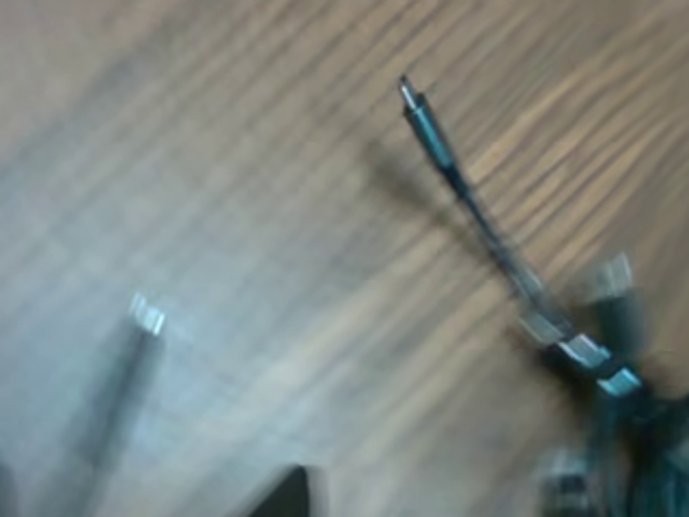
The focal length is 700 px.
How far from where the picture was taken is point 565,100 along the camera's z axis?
27.0 centimetres

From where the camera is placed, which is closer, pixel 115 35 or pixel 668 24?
pixel 115 35

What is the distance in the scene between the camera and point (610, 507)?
0.718ft

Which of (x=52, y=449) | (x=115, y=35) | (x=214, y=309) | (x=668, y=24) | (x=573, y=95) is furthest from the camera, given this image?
(x=668, y=24)

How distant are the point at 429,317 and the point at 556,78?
11.8 cm

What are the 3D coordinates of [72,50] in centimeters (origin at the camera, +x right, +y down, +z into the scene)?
(-8.2, -6.4, 22.6)

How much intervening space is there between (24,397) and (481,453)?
128 millimetres

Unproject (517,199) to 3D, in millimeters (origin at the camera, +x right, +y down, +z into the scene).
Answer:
(63, -22, 249)

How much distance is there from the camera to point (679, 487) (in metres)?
0.22

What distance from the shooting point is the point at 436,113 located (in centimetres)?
25.2

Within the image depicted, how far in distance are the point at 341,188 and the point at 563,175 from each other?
87 millimetres

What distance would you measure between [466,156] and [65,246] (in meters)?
0.13

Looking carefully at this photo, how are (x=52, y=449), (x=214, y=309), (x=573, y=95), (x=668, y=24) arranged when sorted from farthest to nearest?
1. (x=668, y=24)
2. (x=573, y=95)
3. (x=214, y=309)
4. (x=52, y=449)

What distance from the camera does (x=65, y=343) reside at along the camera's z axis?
19.7 cm

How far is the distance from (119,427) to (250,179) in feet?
0.27

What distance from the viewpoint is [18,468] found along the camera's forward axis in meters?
0.18

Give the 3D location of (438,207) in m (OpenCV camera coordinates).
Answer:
(0.033, -0.018, 0.239)

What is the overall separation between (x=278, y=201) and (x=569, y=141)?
0.12 metres

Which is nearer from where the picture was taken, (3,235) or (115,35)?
(3,235)

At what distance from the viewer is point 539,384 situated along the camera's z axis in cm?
22.7

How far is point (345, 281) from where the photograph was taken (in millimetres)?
223

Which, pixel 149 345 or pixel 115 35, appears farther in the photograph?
pixel 115 35

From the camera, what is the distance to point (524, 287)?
0.24 metres
